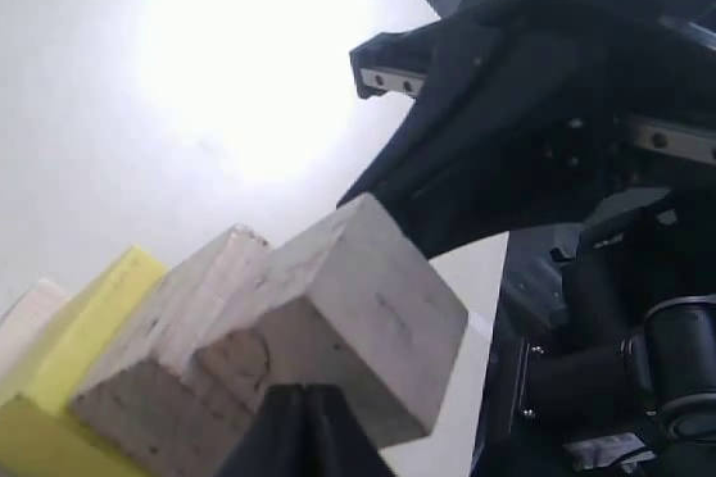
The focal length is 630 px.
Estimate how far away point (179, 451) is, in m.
0.164
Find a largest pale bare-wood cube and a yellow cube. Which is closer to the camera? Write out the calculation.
Largest pale bare-wood cube: pixel (347, 308), depth ~ 12.2 cm
Yellow cube: pixel (27, 432), depth ~ 18.1 cm
Compare the depths: 12.2 < 18.1
Closer to the camera: largest pale bare-wood cube
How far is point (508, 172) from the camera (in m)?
0.189
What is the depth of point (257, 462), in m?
0.087
